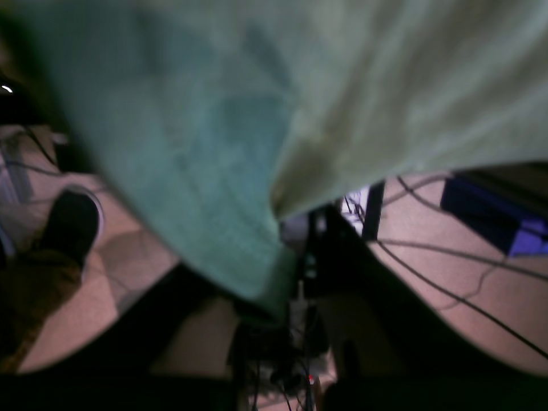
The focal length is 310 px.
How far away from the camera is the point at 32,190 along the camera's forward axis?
0.71 metres

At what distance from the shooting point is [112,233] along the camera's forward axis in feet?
2.74

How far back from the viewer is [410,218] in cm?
93.8

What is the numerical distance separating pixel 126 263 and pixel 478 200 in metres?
0.84

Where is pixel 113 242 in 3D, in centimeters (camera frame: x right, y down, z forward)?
(-42.7, 10.0, 84.4)

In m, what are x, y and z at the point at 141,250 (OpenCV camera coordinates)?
(-0.360, 0.125, 0.863)

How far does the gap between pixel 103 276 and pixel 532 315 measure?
5.123 feet

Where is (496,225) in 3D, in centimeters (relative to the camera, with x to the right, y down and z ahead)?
(23.5, 2.2, 31.4)

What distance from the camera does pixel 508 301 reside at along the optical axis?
1144mm

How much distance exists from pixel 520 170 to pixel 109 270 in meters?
0.92

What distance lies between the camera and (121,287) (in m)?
0.89

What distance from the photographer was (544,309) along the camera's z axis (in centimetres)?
118.5

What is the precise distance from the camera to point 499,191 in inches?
12.49

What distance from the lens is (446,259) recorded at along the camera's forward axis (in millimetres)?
1016

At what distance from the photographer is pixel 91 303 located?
890 mm
